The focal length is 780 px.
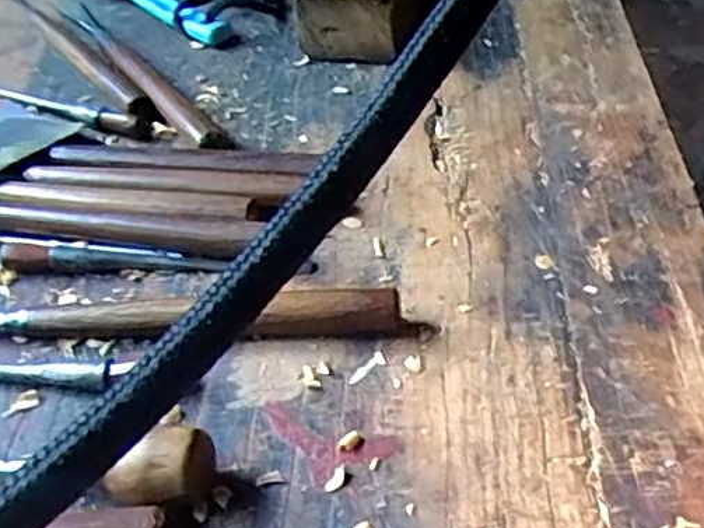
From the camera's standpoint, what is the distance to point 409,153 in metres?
0.421

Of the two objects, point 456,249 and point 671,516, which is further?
point 456,249

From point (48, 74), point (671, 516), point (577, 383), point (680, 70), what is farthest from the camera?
point (680, 70)

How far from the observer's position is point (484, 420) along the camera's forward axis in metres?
0.296

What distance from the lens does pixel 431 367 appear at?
316 mm

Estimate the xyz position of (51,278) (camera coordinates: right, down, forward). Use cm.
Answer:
(-14.6, 0.7, 37.6)

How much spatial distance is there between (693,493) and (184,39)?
43.3cm

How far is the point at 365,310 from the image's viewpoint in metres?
0.320

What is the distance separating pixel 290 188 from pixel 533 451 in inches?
7.00

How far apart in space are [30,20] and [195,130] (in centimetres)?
24.2

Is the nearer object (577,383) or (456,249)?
(577,383)

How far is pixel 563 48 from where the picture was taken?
1.630 feet

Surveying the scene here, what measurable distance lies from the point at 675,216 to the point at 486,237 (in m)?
0.091

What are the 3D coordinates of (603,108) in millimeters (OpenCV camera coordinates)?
(143, -88, 444)

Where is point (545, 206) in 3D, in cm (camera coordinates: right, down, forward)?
(9.5, -2.8, 38.5)

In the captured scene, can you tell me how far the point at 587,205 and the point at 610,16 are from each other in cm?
20.3

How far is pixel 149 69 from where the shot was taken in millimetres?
509

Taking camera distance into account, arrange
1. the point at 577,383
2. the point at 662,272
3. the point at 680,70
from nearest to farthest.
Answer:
1. the point at 577,383
2. the point at 662,272
3. the point at 680,70

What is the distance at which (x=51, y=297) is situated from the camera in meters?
0.369

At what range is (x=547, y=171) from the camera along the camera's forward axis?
1.324ft

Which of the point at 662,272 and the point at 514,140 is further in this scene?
the point at 514,140

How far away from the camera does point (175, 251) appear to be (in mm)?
374

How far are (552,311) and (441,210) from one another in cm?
8.2
